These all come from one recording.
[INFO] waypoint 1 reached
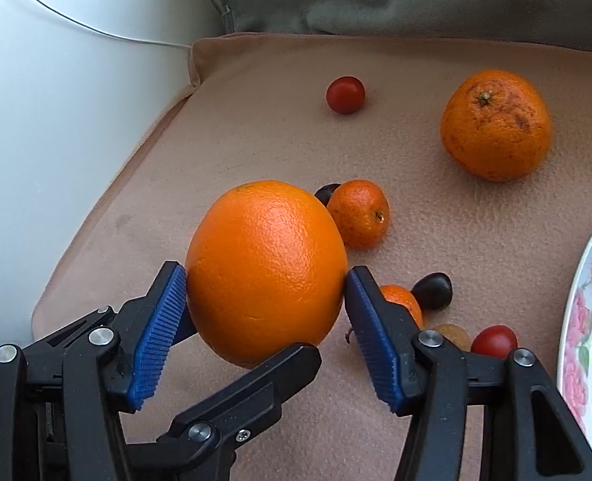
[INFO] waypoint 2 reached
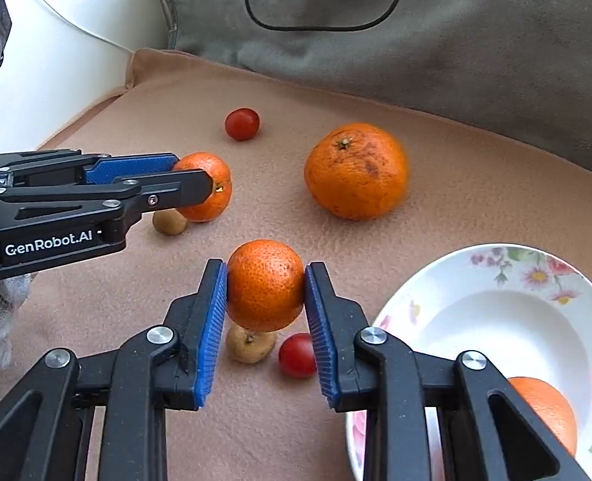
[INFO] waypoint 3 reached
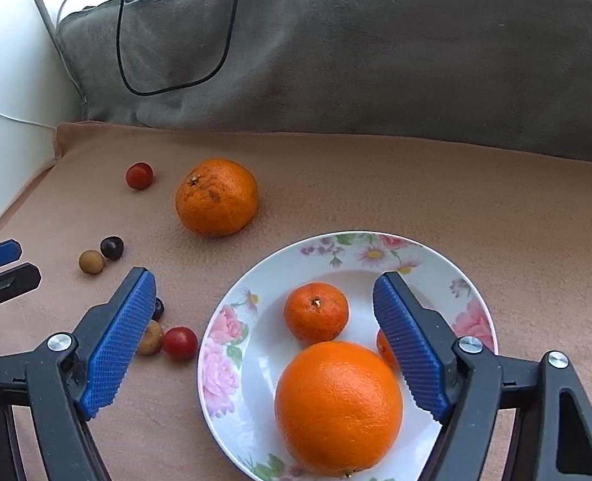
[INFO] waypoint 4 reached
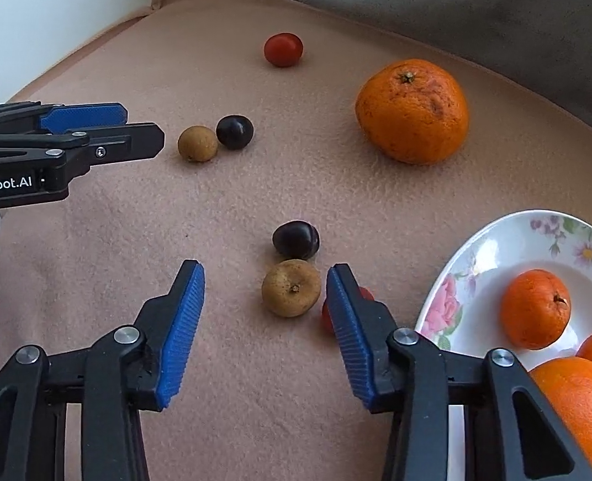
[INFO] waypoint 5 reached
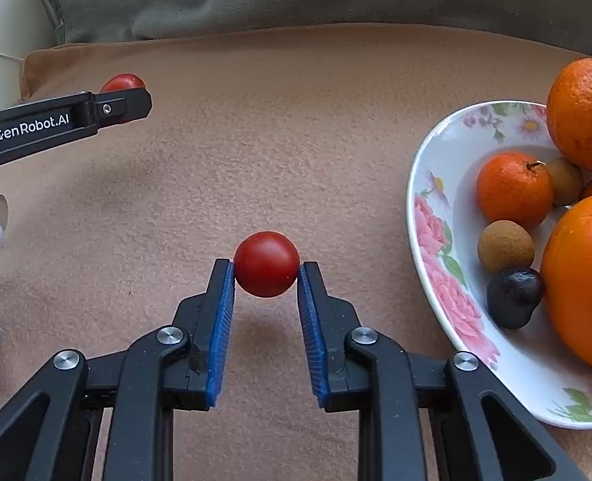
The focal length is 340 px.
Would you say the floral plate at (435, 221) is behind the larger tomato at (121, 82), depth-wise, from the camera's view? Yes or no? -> No.
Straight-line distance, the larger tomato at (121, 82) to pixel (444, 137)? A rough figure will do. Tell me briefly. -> About 185 millimetres, straight-line.
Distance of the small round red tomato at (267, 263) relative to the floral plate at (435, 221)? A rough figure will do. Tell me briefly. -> Best guess: 72 millimetres.
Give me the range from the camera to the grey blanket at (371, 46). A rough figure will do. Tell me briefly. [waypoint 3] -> Roughly 243 millimetres.
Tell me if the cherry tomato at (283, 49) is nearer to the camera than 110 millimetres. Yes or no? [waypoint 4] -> No.
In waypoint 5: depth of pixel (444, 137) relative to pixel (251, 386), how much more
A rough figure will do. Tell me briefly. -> 27 millimetres behind.
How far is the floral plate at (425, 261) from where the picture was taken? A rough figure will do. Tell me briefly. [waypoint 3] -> About 220 millimetres from the camera.
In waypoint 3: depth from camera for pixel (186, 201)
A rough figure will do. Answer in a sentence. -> That's 271 millimetres.
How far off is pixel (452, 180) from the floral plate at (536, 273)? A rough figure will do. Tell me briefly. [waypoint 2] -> Straight line: 111 millimetres.
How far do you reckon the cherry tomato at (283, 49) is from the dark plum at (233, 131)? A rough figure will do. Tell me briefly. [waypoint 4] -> Approximately 99 millimetres.
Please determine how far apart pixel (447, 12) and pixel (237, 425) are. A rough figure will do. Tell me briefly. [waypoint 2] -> Estimated: 311 millimetres.
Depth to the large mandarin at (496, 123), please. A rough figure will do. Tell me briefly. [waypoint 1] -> Depth: 155 millimetres.
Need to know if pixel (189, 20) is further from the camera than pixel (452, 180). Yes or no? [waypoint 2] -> Yes.
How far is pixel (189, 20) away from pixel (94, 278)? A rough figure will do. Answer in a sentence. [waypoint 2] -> The distance is about 351 millimetres.
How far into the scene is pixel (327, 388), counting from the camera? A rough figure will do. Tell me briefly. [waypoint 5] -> Roughly 72 millimetres from the viewpoint.
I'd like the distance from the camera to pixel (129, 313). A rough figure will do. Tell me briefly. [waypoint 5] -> Around 150 millimetres.
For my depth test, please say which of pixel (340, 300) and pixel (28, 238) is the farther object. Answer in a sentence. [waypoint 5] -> The more distant is pixel (28, 238).
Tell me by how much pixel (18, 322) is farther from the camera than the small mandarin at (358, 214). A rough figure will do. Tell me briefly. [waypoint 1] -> Approximately 117 millimetres.
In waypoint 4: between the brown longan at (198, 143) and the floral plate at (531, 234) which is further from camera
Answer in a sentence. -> The brown longan is more distant.
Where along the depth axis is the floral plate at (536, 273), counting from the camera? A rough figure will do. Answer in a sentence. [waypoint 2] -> The floral plate at (536, 273) sits about 176 millimetres away.
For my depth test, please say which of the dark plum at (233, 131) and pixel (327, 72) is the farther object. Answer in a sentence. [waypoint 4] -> I think pixel (327, 72).
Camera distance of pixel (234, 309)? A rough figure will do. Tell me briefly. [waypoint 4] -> Around 168 millimetres.
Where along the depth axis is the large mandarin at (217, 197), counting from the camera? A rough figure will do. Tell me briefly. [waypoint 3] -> Close to 266 millimetres.
